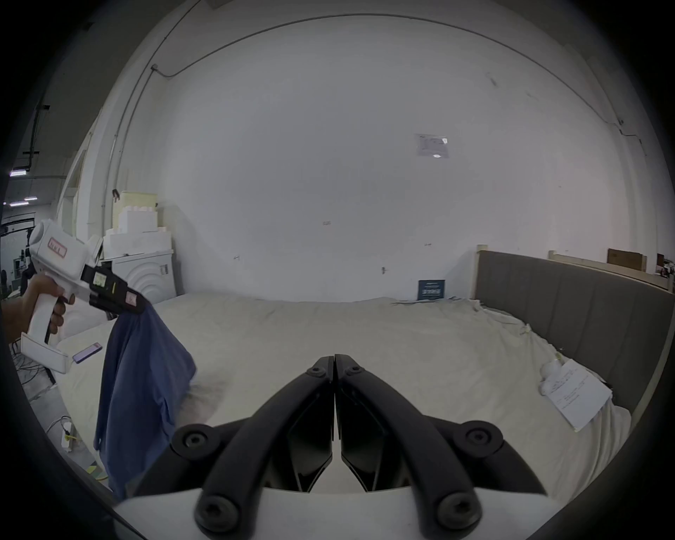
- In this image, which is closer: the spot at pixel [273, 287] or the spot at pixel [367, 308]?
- The spot at pixel [367, 308].
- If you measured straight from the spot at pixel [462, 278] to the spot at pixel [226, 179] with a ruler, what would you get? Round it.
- 176 cm.
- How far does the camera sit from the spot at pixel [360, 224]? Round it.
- 116 cm.
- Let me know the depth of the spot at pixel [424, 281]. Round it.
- 117 cm.
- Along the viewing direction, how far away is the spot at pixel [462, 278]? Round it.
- 113 cm.
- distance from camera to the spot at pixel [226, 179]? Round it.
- 121 cm.
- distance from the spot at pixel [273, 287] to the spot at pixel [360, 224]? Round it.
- 69 cm.
